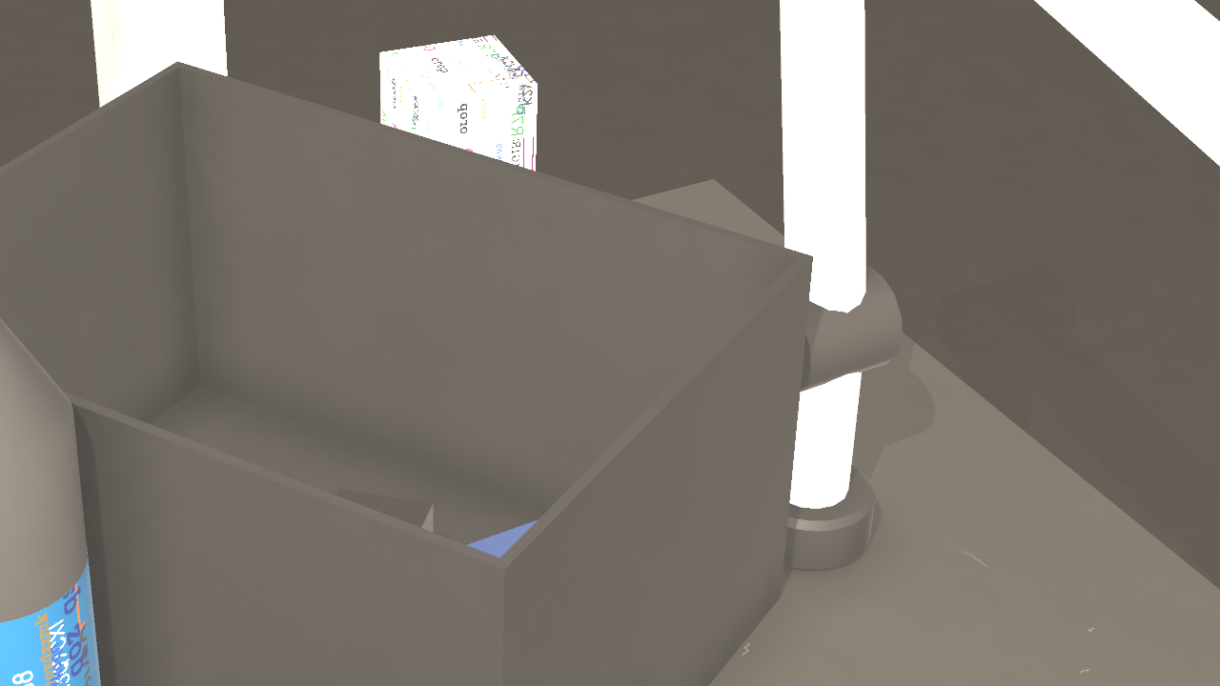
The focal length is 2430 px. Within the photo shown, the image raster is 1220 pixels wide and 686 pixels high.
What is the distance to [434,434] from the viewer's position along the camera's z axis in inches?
55.63

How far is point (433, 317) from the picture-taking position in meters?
1.369

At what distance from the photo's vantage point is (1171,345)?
3145mm

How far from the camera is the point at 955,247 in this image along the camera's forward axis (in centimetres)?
333.6

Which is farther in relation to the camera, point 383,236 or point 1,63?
point 1,63

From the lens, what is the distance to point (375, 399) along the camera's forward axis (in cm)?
142.4

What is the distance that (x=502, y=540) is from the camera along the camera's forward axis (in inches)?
52.27

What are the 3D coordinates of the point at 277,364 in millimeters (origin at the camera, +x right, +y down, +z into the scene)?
(-198, 13, 1451)

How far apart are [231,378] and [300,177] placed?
0.548ft

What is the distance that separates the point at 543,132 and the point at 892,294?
2.296 m

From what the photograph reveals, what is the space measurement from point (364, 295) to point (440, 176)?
107 millimetres

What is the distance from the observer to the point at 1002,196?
136.26 inches

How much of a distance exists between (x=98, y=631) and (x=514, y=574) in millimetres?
257

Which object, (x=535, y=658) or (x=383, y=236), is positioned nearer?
(x=535, y=658)

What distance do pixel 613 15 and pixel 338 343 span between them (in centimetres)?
256.2

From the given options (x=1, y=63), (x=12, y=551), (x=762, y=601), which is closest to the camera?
(x=12, y=551)

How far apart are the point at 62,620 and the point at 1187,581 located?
0.638m

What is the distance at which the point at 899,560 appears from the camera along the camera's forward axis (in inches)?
54.21

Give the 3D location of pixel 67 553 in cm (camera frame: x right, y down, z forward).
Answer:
(-24.0, 9.3, 107.3)

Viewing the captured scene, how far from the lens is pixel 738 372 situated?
117.9 centimetres

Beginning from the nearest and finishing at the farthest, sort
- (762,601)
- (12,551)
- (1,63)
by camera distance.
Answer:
(12,551)
(762,601)
(1,63)

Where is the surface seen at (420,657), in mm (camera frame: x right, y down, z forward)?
(-82, 137, 1055)

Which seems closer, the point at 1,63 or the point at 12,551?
the point at 12,551
